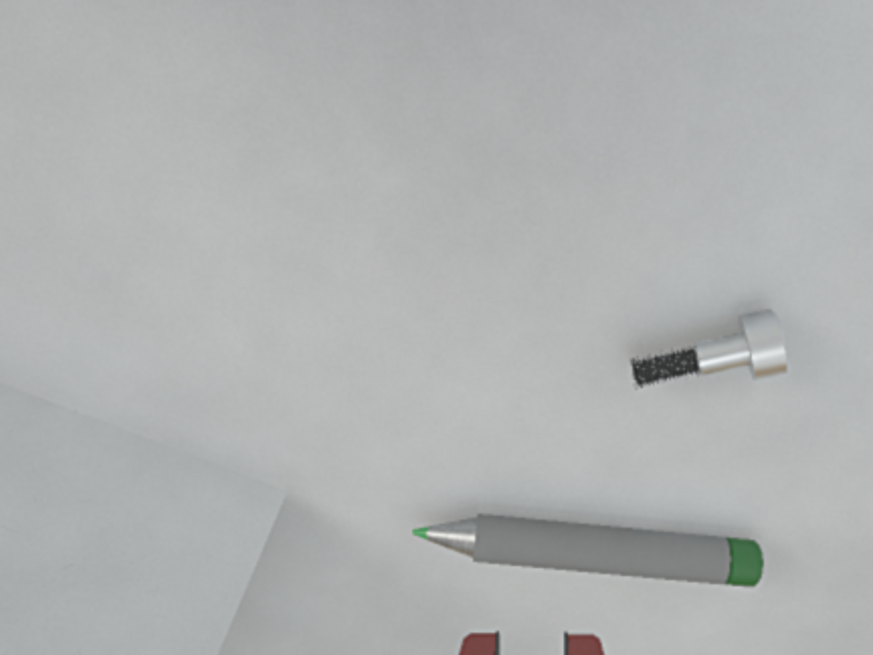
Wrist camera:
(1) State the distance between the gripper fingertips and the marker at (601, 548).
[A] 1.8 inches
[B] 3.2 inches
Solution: B
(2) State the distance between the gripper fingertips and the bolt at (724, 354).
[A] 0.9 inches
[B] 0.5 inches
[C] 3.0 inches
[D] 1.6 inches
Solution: C
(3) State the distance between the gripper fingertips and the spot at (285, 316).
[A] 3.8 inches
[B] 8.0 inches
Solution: A
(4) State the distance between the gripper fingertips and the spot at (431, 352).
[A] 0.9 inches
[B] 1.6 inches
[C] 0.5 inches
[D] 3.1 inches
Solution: D
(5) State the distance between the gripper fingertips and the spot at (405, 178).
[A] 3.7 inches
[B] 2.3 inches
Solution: A
